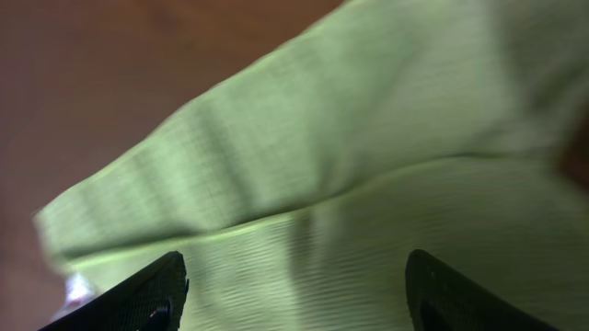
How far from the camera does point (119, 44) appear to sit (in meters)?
0.188

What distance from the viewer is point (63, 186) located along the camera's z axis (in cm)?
19.6

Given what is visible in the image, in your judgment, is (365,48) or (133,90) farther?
(133,90)

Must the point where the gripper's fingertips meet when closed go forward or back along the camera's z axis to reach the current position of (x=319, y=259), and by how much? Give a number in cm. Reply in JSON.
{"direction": "forward", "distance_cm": 6.9}

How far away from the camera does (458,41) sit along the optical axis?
5.95 inches

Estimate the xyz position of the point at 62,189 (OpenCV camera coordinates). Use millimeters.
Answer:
(-152, 17, 196)

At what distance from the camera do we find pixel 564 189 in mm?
142

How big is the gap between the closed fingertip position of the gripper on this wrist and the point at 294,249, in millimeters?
73

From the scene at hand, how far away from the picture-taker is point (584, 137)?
5.53 inches

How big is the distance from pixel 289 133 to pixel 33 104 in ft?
0.587

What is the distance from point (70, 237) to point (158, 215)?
6.7cm

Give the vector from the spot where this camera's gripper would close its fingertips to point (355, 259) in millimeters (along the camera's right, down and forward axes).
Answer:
(35, 17, 66)

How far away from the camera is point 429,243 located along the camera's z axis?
0.504ft

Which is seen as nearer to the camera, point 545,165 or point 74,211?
point 545,165

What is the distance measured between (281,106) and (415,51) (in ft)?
0.251

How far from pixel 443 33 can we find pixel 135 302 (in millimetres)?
173

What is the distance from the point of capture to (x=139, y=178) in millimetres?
185

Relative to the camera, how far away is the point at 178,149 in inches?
7.07

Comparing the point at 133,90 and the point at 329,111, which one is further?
the point at 133,90

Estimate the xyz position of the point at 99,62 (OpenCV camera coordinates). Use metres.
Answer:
(-0.124, -0.066, 0.191)

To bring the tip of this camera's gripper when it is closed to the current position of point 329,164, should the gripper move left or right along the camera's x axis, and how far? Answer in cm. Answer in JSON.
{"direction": "right", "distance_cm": 2.1}

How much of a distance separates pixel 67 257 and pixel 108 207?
0.046m

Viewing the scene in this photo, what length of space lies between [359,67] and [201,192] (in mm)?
115

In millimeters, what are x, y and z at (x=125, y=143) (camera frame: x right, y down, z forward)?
(-105, -13, 187)

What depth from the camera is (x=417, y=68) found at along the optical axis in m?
0.155
